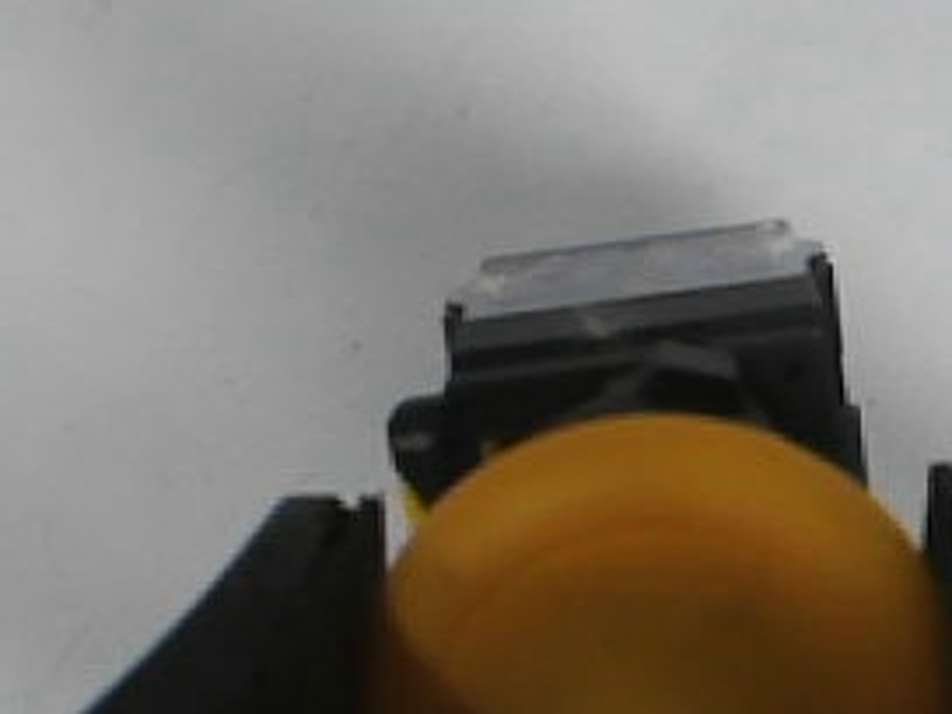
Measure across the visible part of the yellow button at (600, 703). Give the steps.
Physical size: about 3.7 cm
Edges: (372, 703), (946, 703)
Size in pixels = 946 - 372 = 574 px
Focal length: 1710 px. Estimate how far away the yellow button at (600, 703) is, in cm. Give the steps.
Distance = focal length * physical size / size in pixels = 1710 * 3.7 / 574 = 11.0 cm
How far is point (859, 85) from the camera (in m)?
0.231
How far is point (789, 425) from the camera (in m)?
0.133
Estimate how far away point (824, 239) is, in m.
0.233
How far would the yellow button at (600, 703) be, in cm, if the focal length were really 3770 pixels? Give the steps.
Distance = focal length * physical size / size in pixels = 3770 * 3.7 / 574 = 24.3 cm
